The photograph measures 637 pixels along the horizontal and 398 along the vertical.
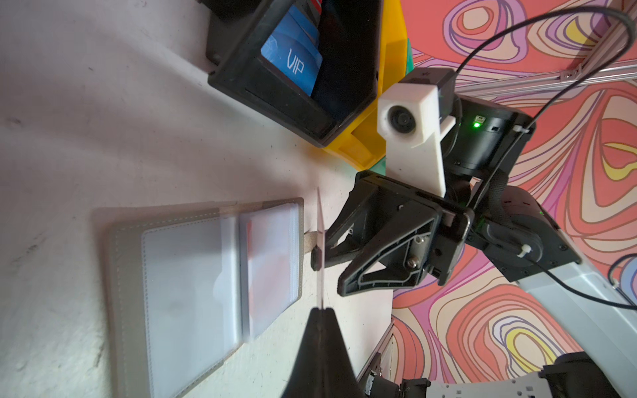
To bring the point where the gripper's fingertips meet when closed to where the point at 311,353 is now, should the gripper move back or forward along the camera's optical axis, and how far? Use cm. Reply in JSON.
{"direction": "back", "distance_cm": 2.5}

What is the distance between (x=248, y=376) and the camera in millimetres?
189

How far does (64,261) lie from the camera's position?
0.092 meters

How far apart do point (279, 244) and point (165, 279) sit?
90 mm

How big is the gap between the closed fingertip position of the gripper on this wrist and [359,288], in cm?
6.4

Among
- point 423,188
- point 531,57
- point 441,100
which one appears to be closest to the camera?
point 441,100

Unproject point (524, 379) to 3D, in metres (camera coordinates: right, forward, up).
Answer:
(0.289, 0.314, -0.244)

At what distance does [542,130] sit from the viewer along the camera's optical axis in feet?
2.116

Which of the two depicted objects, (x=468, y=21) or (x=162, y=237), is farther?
(x=468, y=21)

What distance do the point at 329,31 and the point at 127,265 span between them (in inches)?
9.23

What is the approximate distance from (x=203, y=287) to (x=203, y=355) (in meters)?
0.042

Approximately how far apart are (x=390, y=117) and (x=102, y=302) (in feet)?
0.602

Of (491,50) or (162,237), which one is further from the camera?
(491,50)

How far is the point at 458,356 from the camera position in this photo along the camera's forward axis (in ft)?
2.187

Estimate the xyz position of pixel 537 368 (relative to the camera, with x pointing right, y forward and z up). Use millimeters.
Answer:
(571, 582, -425)

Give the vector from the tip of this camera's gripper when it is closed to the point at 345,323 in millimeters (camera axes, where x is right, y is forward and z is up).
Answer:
(43, 281, -150)

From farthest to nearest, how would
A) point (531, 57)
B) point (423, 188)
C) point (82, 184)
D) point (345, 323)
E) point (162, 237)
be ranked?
point (531, 57), point (345, 323), point (423, 188), point (162, 237), point (82, 184)

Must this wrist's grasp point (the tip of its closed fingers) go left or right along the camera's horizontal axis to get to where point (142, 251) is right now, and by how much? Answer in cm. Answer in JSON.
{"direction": "left", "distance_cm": 8.8}

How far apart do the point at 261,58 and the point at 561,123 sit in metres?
0.886

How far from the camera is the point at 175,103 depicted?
0.409 ft

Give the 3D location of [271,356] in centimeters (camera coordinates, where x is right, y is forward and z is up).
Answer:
(-4.7, 21.3, -14.4)

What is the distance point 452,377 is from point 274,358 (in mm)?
728

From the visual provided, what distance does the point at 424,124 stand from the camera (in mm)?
136

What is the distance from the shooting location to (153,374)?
0.389 feet

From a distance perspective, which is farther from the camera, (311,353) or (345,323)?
(345,323)

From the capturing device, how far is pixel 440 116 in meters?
0.145

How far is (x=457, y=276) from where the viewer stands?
695 mm
